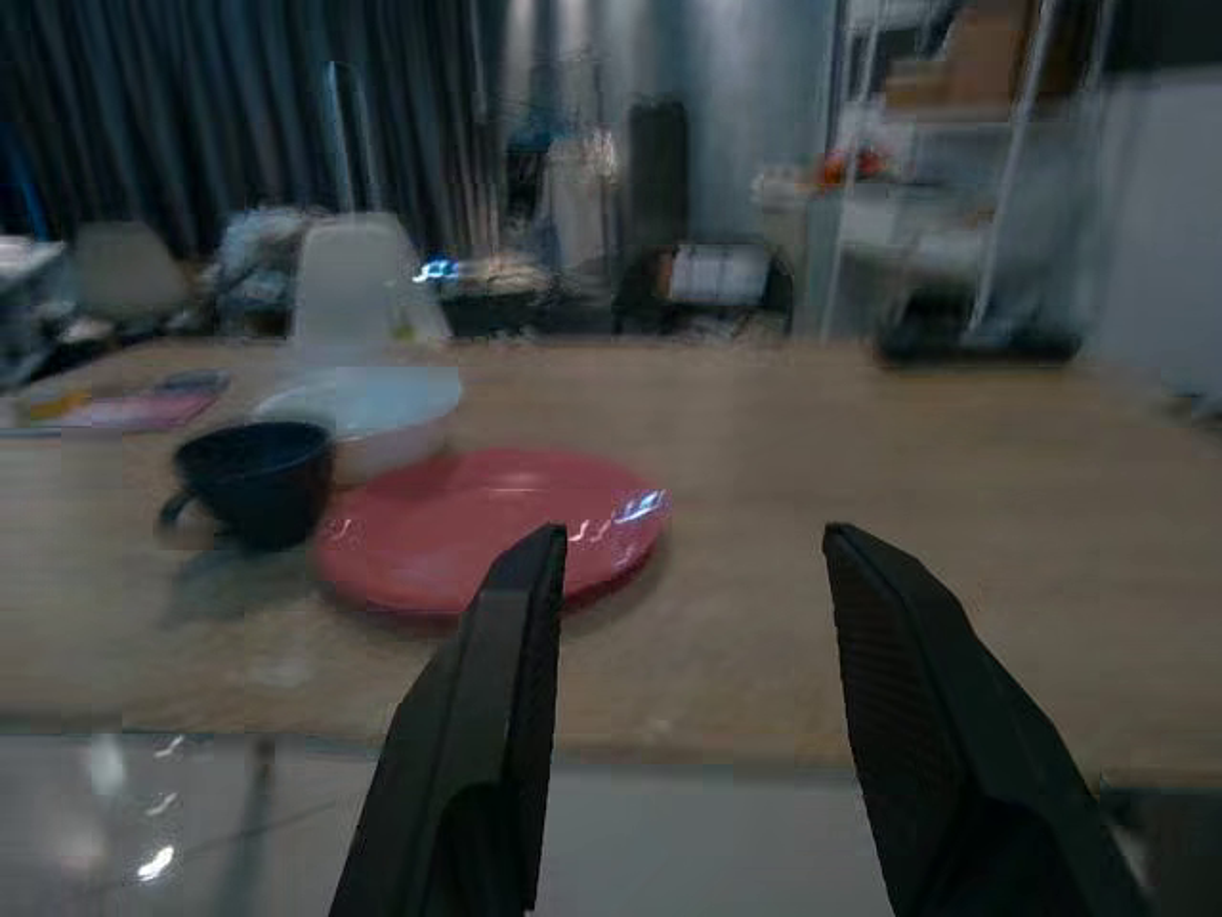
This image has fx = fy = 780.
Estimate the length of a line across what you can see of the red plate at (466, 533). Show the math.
True size ≈ 20.1 cm
Opposite edges: (317, 551), (669, 509)
Size in pixels = √((669 − 317)² + (551 − 509)²) = 354 px
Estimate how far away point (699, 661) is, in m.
0.35
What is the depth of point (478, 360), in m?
0.84
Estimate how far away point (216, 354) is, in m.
0.90
